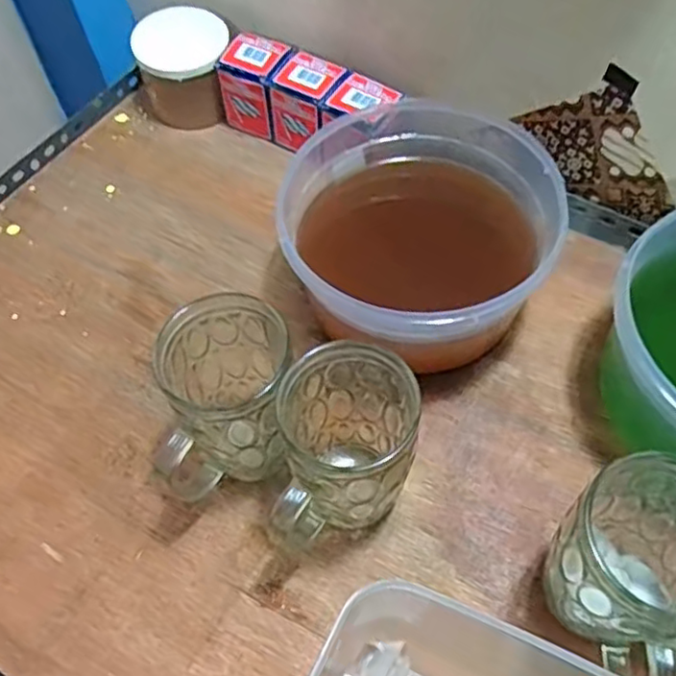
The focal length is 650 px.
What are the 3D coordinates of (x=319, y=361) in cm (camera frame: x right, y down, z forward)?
(-1.0, 1.3, 36.0)

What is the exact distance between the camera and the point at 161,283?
0.55 meters

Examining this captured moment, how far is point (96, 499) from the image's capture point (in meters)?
0.45

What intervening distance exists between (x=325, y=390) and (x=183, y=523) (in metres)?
0.14

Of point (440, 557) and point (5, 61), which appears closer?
point (440, 557)

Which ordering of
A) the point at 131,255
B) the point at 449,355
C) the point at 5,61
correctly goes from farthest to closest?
1. the point at 5,61
2. the point at 131,255
3. the point at 449,355

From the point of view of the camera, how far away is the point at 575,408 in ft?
1.53

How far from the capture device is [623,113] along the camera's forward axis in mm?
476

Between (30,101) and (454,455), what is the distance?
2.403ft

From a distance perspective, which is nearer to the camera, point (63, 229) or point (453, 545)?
point (453, 545)

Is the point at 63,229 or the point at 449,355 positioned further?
the point at 63,229

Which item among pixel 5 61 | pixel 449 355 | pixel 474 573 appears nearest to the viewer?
pixel 474 573

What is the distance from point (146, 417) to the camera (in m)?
0.48

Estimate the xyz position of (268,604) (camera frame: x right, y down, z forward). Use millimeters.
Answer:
(-44, 167, 410)

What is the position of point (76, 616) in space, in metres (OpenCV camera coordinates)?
(-0.163, 0.174, 0.408)

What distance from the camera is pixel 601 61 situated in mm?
457

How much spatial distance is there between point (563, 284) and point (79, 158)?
1.492 ft

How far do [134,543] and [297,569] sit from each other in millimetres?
109

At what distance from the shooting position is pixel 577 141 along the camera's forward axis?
514mm

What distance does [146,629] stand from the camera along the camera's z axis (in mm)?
403

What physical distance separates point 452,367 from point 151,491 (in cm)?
23.0

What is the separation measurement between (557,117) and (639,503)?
0.980 feet

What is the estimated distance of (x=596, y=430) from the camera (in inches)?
17.94
